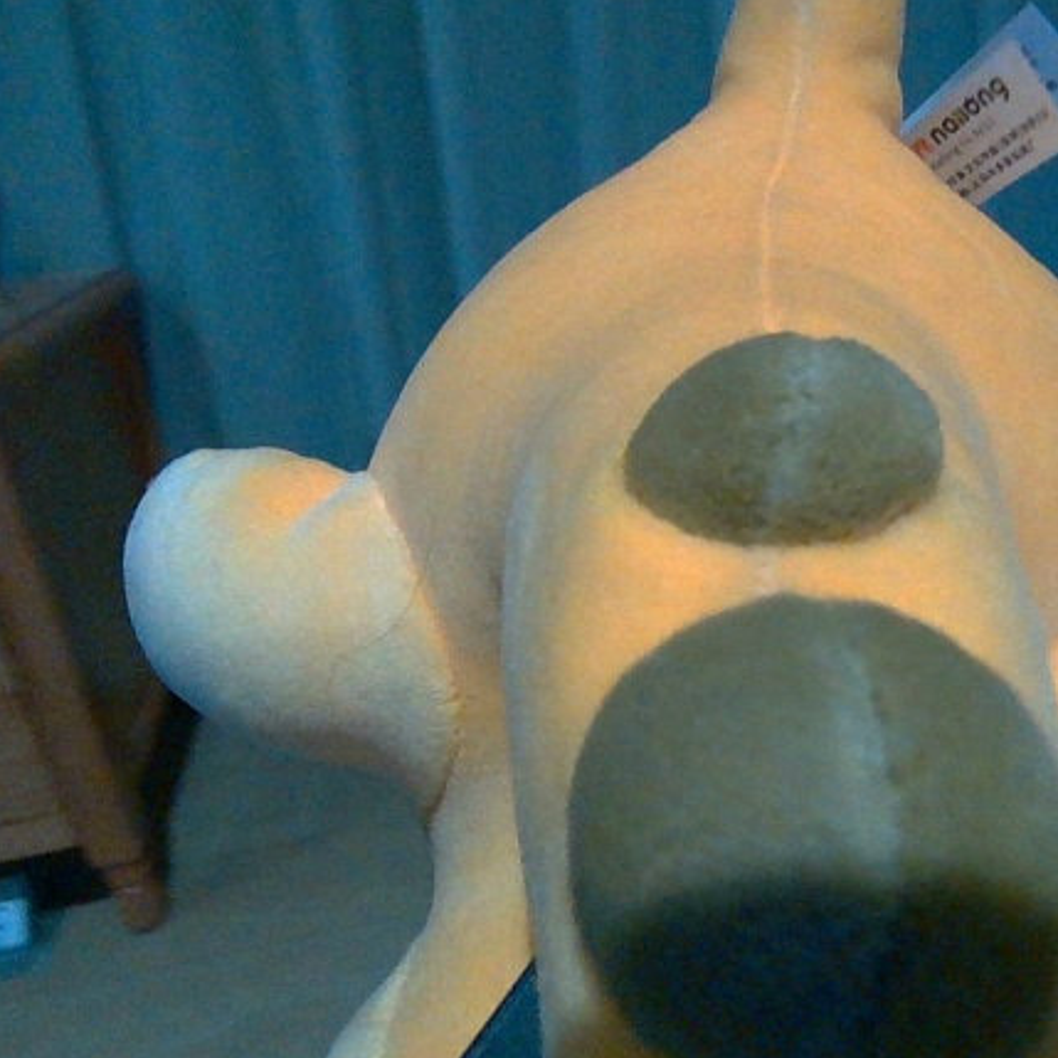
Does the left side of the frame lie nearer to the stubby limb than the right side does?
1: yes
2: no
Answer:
1
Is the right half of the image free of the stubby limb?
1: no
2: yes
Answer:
2
